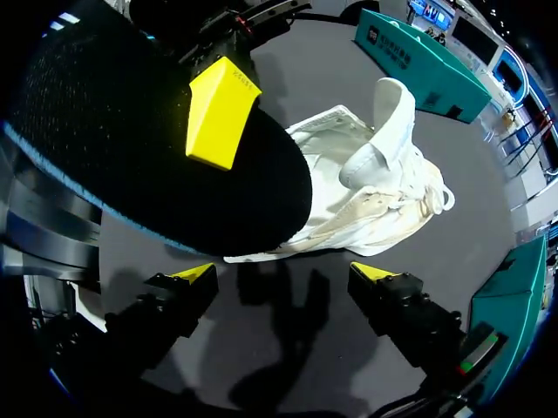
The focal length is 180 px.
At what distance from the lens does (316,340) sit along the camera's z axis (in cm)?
15.7

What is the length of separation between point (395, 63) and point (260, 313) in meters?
0.55

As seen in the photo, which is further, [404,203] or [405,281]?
[404,203]

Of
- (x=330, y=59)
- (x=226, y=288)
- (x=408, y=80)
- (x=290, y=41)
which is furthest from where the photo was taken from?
(x=290, y=41)

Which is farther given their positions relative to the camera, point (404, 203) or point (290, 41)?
point (290, 41)

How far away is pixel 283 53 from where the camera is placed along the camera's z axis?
34.6cm

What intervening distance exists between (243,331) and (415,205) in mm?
223

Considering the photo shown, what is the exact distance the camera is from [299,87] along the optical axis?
0.29 m

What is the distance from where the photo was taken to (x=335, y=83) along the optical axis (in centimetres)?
30.0

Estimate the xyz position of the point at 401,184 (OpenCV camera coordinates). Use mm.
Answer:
(82, -11, 109)

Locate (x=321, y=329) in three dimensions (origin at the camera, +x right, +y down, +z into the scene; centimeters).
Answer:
(4.2, 14.1, 16.2)

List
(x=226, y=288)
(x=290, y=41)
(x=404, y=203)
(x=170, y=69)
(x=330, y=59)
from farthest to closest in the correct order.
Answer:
(x=290, y=41) → (x=330, y=59) → (x=226, y=288) → (x=404, y=203) → (x=170, y=69)

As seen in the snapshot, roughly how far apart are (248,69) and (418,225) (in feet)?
0.69

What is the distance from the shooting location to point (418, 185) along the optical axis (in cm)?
12.1

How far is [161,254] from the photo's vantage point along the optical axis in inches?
7.37

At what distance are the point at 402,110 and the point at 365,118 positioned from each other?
23.7 cm

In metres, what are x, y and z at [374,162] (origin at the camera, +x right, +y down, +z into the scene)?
(0.043, -0.018, 0.079)

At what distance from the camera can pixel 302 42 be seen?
38.1 centimetres

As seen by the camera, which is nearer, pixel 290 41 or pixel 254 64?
pixel 254 64

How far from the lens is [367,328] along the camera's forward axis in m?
0.16

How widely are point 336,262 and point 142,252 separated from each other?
245 millimetres

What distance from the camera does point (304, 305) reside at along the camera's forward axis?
6.80 inches

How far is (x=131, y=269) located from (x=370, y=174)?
289 mm
